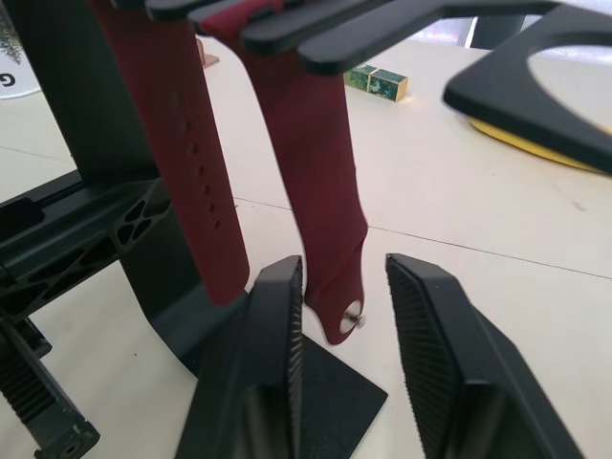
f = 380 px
The spot at pixel column 83, row 236 is at a depth of four inches.
The distance from the camera to the spot at pixel column 43, row 282 is four inches.
From the lens, the spot at pixel column 456, row 259 is about ten inches away.
Seen from the camera, the spot at pixel column 141, row 372 lies further off than the spot at pixel column 99, row 236 by about three inches.
In this image, the depth of the spot at pixel column 360, row 376 is roughly seven inches.
From the viewpoint of this photo, the spot at pixel column 47, row 243 is four inches away.
